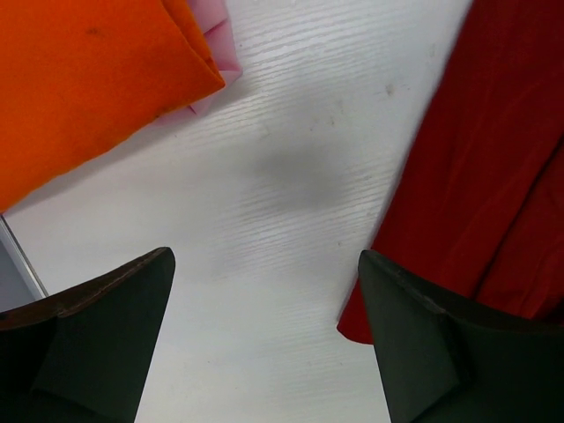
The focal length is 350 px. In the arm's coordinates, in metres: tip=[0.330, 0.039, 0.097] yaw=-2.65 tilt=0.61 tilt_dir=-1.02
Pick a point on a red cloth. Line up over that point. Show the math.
Red cloth: pixel (472, 222)
Going straight down, the gripper lands at: (275, 208)
Error right in the picture: about 0.125 m
Error up in the picture: about -0.004 m
Picture right, in the arm's axes = (cos(yaw), sin(yaw)) = (cos(-2.65), sin(-2.65)) = (-0.882, -0.472)
Picture up, in the arm's axes = (-sin(yaw), cos(yaw)) = (0.472, -0.882)
Move = error right * picture right + error up * picture up = 0.125 * (-0.882, -0.472) + (-0.004) * (0.472, -0.882) = (-0.112, -0.055) m
New position = tip + move = (0.330, 0.039) + (-0.112, -0.055) = (0.218, -0.016) m
Distance to move = sqrt((-0.112)^2 + (-0.055)^2) = 0.125 m
Lined up before the move (within 0.02 m)? 0.125 >= 0.02, so no
